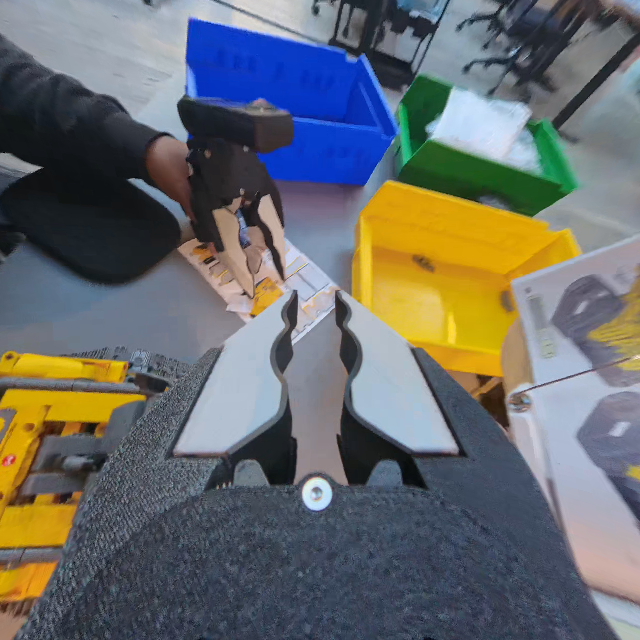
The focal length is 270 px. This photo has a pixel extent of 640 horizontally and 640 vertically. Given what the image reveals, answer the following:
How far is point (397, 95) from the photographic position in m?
2.102

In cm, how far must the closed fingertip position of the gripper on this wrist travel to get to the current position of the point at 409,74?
278.4

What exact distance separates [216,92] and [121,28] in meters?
2.095

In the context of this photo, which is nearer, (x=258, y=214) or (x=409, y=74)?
(x=258, y=214)

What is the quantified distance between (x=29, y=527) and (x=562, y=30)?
155.16 inches

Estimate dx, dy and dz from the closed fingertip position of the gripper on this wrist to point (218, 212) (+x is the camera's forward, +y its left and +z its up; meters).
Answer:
(0.116, 0.101, 0.093)

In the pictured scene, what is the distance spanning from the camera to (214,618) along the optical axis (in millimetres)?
38

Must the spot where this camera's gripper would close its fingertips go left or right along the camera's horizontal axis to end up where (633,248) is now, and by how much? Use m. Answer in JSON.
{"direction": "right", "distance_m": 0.186}

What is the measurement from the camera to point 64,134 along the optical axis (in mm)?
273

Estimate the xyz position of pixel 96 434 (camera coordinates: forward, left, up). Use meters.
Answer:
(0.158, 0.131, -0.067)

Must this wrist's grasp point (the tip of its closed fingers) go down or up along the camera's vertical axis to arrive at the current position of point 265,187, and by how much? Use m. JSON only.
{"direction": "up", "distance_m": 0.134}

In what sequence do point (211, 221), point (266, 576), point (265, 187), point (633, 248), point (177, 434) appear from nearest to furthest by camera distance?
point (266, 576), point (177, 434), point (633, 248), point (211, 221), point (265, 187)

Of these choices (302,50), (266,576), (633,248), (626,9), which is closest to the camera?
(266,576)

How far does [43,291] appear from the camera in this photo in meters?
0.285

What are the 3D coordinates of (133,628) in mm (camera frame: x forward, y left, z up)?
(37, 26, -43)

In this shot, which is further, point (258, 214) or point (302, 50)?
point (302, 50)

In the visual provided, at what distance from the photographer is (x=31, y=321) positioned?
0.888 ft

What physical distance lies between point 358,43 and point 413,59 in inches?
19.95

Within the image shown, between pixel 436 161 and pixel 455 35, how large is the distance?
4.105 m

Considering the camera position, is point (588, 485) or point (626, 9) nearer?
point (588, 485)

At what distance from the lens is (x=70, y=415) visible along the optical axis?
154mm

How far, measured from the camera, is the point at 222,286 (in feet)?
1.095

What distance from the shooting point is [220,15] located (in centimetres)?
198.6

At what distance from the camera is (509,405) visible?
0.169 m

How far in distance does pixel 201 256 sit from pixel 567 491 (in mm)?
385

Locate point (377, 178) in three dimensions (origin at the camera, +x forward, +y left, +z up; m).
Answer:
(0.498, -0.107, 0.263)

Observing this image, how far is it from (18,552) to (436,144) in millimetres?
565
